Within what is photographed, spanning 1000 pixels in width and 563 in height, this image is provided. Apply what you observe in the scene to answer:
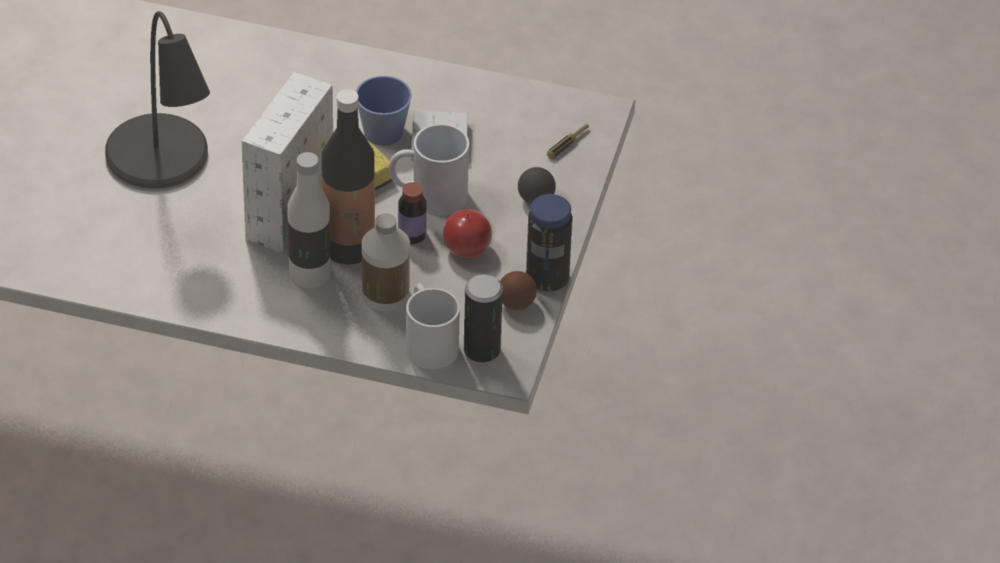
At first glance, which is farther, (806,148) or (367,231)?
(806,148)

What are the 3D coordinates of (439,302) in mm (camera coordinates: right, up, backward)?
(-86, -29, -5107)

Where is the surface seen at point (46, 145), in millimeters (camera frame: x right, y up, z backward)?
(-681, 205, -5399)

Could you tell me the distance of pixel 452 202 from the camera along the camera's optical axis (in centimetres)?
530.2

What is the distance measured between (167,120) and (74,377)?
819mm

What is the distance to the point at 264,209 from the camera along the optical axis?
17.076 ft

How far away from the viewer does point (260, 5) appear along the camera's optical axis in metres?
6.75

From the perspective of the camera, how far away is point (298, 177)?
5079 mm

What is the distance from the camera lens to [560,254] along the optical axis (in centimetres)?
515.7

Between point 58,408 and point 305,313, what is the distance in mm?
1000

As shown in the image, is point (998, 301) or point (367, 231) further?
point (998, 301)

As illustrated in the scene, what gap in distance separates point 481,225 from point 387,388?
3.038ft

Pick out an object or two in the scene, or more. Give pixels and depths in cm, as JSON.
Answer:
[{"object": "ball", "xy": [535, 184], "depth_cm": 529.5}, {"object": "box", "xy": [278, 154], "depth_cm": 510.9}]

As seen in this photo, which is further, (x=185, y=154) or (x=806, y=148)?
(x=806, y=148)

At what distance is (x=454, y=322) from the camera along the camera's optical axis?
5056mm

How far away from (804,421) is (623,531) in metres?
0.40

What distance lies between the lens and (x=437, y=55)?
6.67m

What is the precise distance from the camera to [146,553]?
583.2cm
